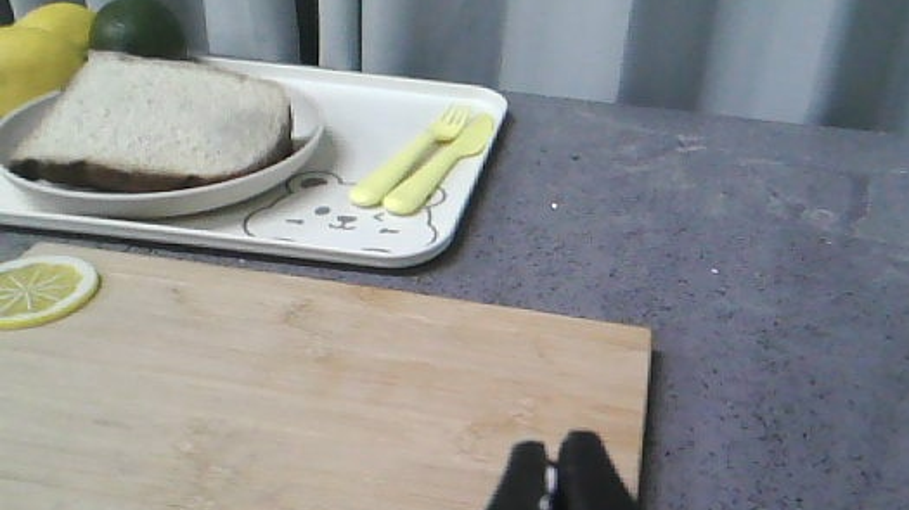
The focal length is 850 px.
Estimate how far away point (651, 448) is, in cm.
37.6
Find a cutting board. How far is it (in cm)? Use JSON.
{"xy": [251, 460], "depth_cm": 33.5}
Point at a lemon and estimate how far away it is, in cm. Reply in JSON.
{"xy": [47, 287], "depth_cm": 41.3}
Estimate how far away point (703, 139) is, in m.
0.662
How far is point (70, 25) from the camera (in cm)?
62.9
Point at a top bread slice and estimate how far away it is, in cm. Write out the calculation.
Position in the image: (135, 125)
Edges: (48, 114), (290, 141)
Size in pixels = sqrt((290 - 48)**2 + (141 - 114)**2) = 244 px
Physical size ~ 13.8 cm
Depth = focal length * physical size / size in pixels = 850 * 13.8 / 244 = 48.1 cm
